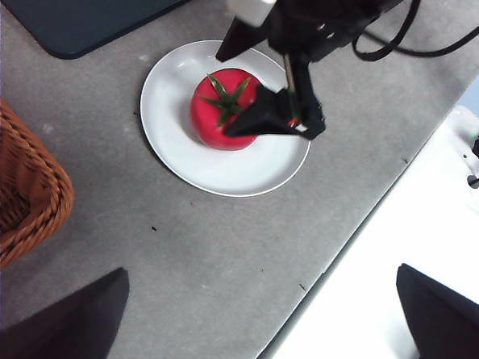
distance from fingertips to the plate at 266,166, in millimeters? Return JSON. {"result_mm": 287}
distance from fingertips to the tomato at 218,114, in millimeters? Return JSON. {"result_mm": 251}
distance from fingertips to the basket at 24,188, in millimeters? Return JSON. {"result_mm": 269}
